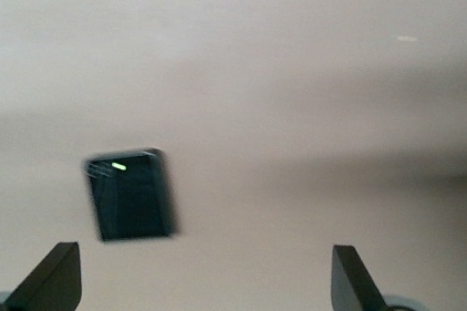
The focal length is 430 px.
Distance from the fingertips to the small black phone located at (131, 195): 24.9cm.
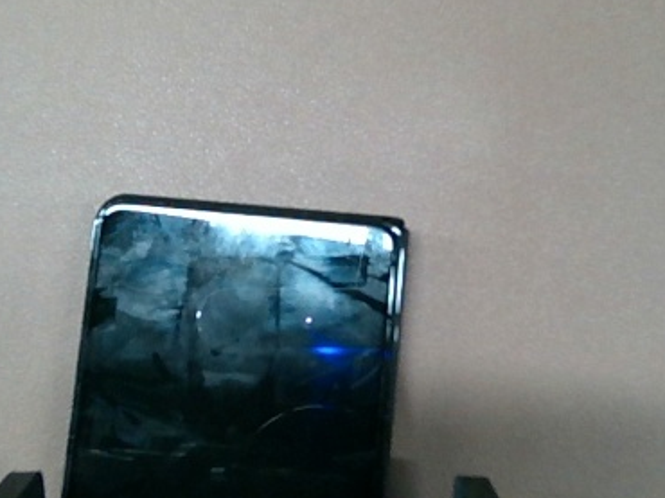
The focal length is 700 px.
Distance from the fingertips to the small black phone located at (227, 462): 1.5cm.
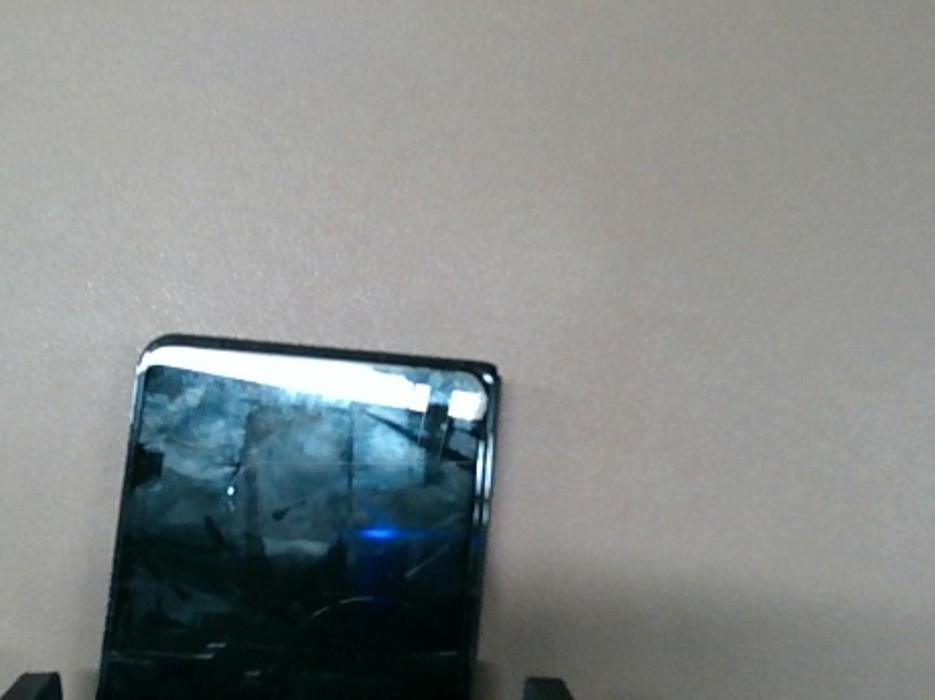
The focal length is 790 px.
Distance from the fingertips to the small black phone located at (291, 640): 2.0cm.
